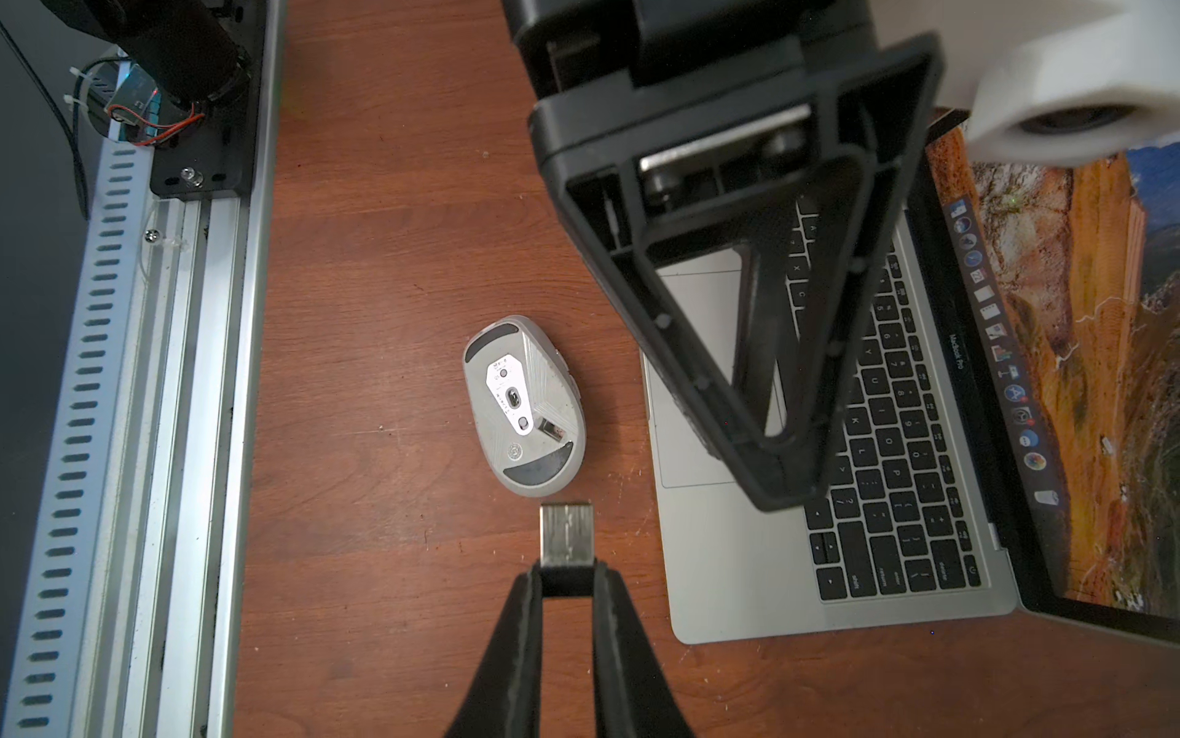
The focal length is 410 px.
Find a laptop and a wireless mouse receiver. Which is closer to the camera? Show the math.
Laptop: pixel (721, 574), depth ≈ 25.9 cm
Wireless mouse receiver: pixel (568, 543), depth ≈ 9.6 cm
Depths: 9.6 < 25.9
Closer to the camera: wireless mouse receiver
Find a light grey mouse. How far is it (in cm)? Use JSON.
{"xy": [524, 406], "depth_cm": 24.6}
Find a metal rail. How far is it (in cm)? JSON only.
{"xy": [158, 383], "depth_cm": 28.8}
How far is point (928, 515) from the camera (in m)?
0.265
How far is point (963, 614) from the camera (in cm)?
25.6
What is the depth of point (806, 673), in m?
0.253
